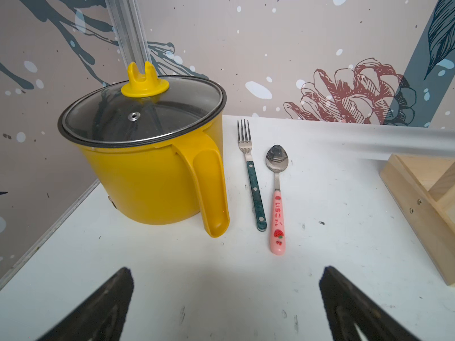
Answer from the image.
Q1. how far left-right is the yellow pot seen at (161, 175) relative to the hand
Answer in a sentence.
A1. The lateral offset of the yellow pot from the gripper fingertips is 0.058 m left.

Q2. What is the remaining forward travel for the fingers to reach the yellow pot? Answer in a sentence.
A2. Looking down the gripper's axis, the fingertips are behind the yellow pot by 0.089 m.

Q3. For the yellow pot, give the up-or-down offset from the gripper's boresight in the wrist image. Answer in a sentence.
A3. The gripper's vertical error to the yellow pot, expressed in its own frame, is 0.003 m up.

